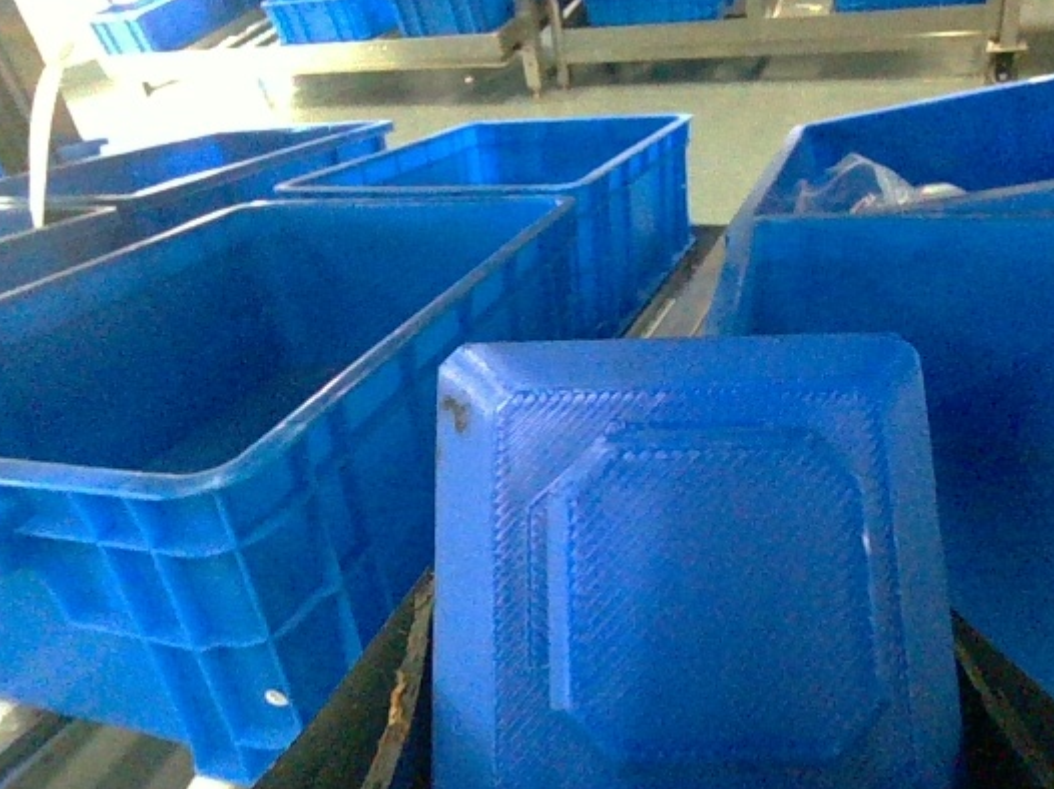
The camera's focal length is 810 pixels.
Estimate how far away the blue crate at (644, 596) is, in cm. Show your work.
Real size ≈ 4.3 cm
Opposite edges: (439, 596), (946, 596)
Size in the image = 946 − 439 = 507 px
Depth = focal length × real size / size in the image = 810 × 4.3 / 507 = 6.9 cm
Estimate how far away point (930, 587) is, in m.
0.07
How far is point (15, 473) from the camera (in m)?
0.30
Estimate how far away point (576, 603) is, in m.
0.07
